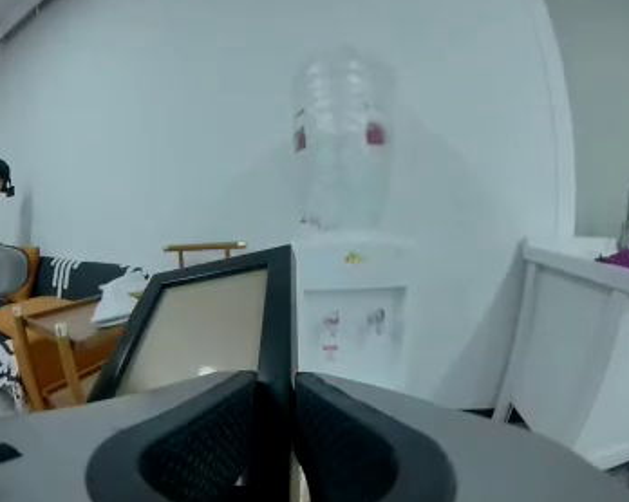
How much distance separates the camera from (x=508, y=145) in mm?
876

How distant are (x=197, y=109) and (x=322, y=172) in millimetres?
792

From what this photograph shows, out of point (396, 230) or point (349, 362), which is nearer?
point (349, 362)

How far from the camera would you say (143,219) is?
117.2 centimetres

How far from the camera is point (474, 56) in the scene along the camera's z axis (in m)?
0.845

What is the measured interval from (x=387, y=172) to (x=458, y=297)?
1.964 feet

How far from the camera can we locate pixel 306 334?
0.636 meters

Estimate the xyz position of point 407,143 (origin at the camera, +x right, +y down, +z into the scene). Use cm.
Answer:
(34.1, -38.2, 93.7)

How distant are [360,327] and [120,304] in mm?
571

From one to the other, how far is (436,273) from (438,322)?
0.189m

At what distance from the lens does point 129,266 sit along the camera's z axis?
1.207 meters

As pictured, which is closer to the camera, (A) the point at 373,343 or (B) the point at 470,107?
(A) the point at 373,343

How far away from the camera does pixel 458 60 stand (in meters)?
0.858

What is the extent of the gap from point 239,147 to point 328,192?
583 mm

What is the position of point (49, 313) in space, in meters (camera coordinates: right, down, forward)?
(-0.674, 0.172, 0.509)

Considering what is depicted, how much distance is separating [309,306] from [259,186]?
2.001 ft

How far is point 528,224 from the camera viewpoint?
0.902 m

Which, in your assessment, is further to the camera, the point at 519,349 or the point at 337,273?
the point at 519,349

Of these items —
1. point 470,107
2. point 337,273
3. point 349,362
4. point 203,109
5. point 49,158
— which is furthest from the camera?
point 49,158

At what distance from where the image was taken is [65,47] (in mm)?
1133

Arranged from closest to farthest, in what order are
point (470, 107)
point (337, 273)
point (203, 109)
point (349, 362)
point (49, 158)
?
point (337, 273) < point (349, 362) < point (470, 107) < point (203, 109) < point (49, 158)

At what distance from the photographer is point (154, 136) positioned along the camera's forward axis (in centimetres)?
110.5

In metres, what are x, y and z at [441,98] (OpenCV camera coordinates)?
(0.478, -0.548, 0.892)
